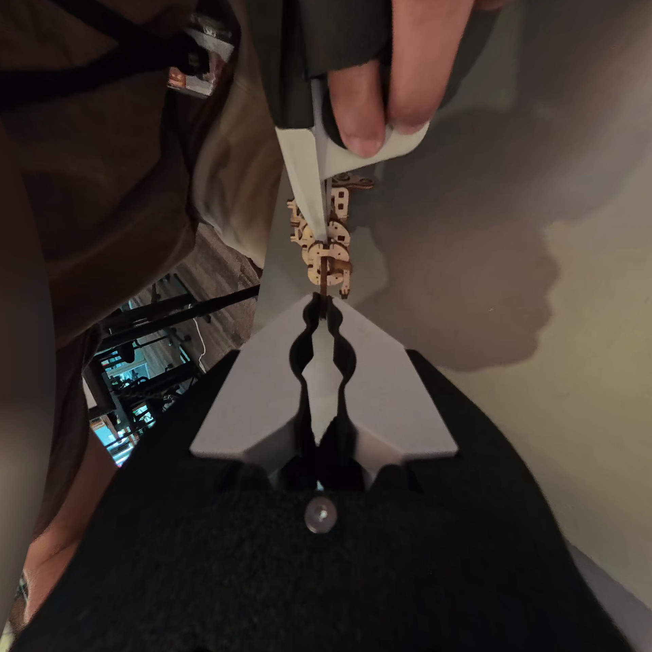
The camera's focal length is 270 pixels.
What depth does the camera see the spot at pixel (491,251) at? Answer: about 0.160 m
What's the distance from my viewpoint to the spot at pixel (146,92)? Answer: about 0.248 m
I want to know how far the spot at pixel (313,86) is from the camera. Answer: about 0.099 m
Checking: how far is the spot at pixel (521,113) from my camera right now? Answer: about 0.130 m
